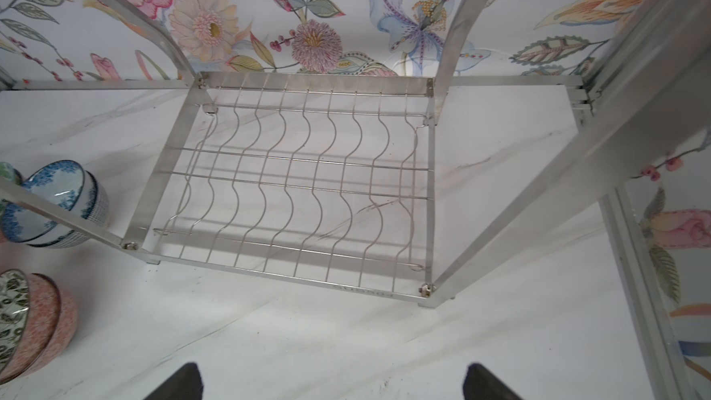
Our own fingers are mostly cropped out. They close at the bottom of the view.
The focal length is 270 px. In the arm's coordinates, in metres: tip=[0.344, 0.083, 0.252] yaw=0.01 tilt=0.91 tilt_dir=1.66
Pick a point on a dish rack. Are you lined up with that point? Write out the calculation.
Dish rack: at (290, 189)
Spot straight below the gripper: (353, 369)
Error right in the picture ≈ -0.088 m
Error up in the picture ≈ 0.223 m
Picture right, in the arm's axes = (cos(yaw), sin(yaw)) = (cos(0.01), sin(0.01)) = (1.000, 0.010)
Picture up, in the arm's axes = (-sin(yaw), cos(yaw)) = (-0.010, 1.000)
Move = error right × picture right + error up × picture up = -0.088 × (1.000, 0.010) + 0.223 × (-0.010, 1.000) = (-0.090, 0.222) m
Target = tip + move = (0.344, 0.083) + (-0.090, 0.222) = (0.254, 0.305) m
Length of the move = √((-0.090)² + 0.222²) = 0.240 m
Lined up (within 0.02 m)? 0.240 ≥ 0.02, so no
